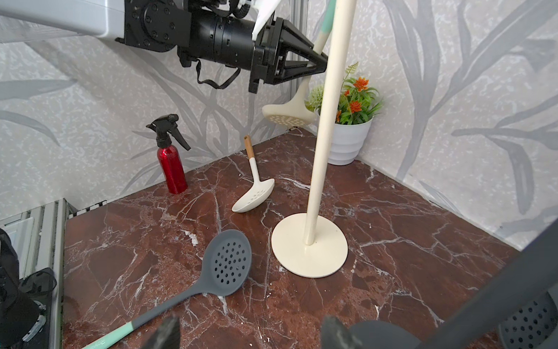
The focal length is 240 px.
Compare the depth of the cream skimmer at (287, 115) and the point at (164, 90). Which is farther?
The point at (164, 90).

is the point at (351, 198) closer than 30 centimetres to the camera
No.

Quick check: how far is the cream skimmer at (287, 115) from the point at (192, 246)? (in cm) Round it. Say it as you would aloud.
Twenty-nine centimetres.

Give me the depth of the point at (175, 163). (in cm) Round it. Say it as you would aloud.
Fifty-three centimetres.

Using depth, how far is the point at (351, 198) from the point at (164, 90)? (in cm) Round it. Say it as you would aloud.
Fifty-two centimetres.

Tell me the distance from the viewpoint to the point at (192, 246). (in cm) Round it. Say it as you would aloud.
Forty-five centimetres.

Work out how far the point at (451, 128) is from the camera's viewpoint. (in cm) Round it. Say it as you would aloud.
Fifty-two centimetres.

